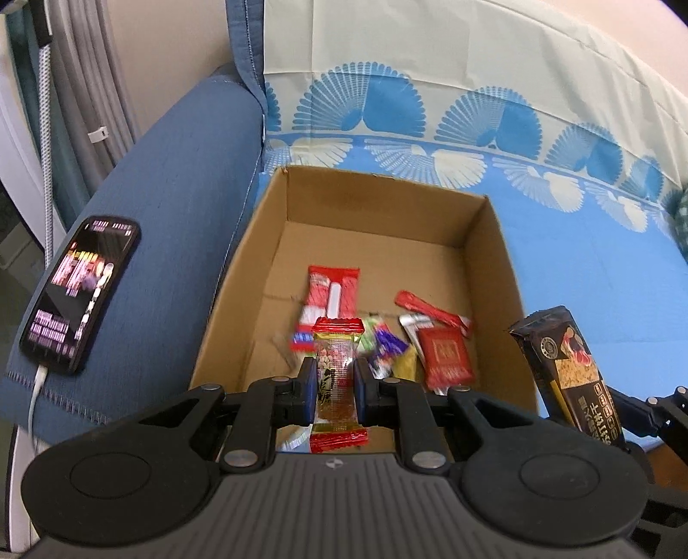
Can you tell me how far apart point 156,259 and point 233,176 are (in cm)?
20.4

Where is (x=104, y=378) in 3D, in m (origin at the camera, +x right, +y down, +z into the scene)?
(-0.185, 0.072, 0.198)

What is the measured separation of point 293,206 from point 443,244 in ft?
0.74

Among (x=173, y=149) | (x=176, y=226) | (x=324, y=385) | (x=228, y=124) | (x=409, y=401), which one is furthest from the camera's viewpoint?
(x=228, y=124)

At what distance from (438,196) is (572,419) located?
327mm

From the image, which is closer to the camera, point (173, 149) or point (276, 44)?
point (173, 149)

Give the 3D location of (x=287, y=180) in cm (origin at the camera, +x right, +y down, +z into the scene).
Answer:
(-6.7, -14.4, 40.8)

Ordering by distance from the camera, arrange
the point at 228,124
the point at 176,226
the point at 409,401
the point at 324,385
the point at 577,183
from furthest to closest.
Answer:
the point at 577,183
the point at 228,124
the point at 176,226
the point at 324,385
the point at 409,401

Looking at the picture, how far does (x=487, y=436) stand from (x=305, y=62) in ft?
2.14

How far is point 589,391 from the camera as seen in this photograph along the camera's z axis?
0.436ft

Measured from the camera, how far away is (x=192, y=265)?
12.21 inches

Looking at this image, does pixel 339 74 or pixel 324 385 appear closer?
pixel 324 385

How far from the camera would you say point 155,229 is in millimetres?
287

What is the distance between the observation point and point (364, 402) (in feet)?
0.32

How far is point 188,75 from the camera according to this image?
0.67 meters

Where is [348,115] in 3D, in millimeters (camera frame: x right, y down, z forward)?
(24, -353, 587)

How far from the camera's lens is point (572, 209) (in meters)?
0.58

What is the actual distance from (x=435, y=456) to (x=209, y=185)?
1.296 feet

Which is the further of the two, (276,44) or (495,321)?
(276,44)

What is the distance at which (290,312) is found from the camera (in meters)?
0.38

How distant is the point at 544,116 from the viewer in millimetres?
545

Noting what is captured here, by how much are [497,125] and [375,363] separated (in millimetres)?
607

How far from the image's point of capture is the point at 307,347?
1.048 ft
